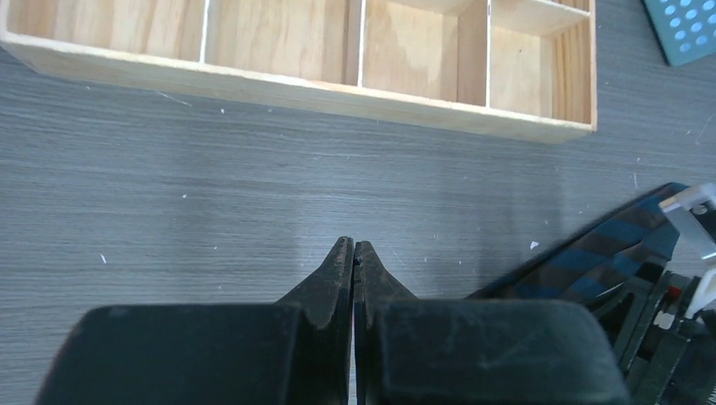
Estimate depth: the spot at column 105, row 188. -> Roughly 0.260 m from the viewpoint.
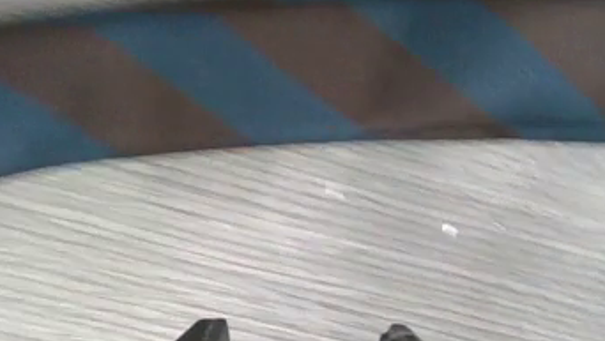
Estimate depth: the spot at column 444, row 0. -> Roughly 0.183 m from the viewpoint.
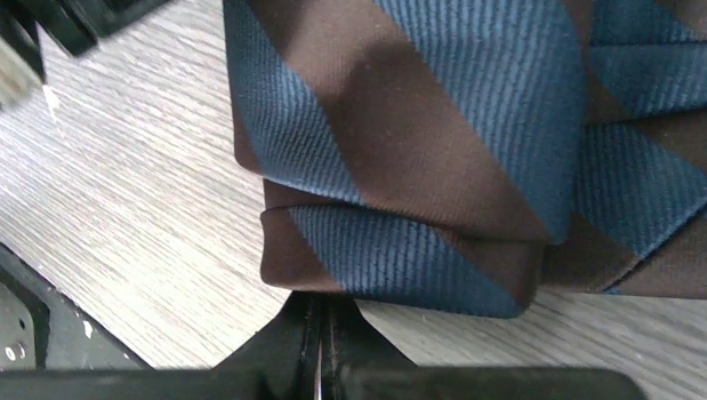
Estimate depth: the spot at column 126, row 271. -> Roughly 0.206 m from the viewpoint.
